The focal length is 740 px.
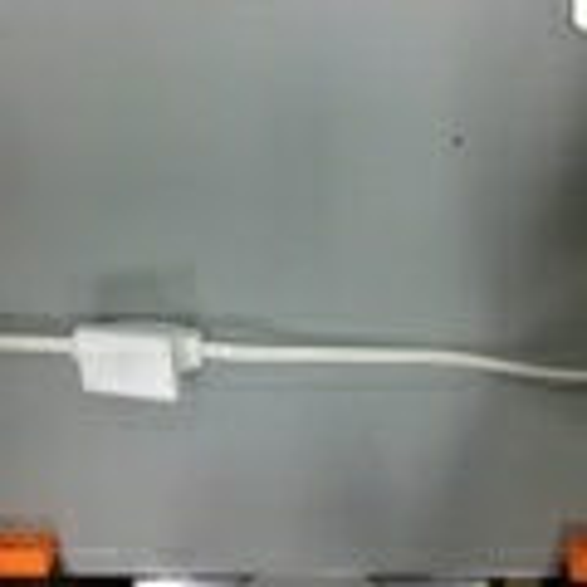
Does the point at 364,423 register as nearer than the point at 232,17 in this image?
No

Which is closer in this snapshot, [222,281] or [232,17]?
[232,17]

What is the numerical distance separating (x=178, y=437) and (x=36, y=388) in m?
0.071

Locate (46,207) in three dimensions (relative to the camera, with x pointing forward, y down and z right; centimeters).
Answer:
(32.1, -4.7, -11.6)

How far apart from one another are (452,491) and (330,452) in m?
0.066

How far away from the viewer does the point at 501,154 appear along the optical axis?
310mm

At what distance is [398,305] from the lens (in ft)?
1.105

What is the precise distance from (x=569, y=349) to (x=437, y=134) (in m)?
0.118

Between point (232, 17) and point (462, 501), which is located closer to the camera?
point (232, 17)

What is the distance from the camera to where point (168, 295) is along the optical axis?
0.336 metres

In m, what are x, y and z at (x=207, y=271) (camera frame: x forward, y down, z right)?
(0.332, -0.020, -0.049)

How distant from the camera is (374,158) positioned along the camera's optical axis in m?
0.311

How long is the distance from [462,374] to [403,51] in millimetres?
148

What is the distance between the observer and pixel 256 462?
370mm

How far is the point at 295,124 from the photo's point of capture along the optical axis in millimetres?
306

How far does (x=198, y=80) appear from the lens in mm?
300

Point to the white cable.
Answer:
(369, 354)

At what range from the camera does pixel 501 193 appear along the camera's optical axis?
1.039 feet
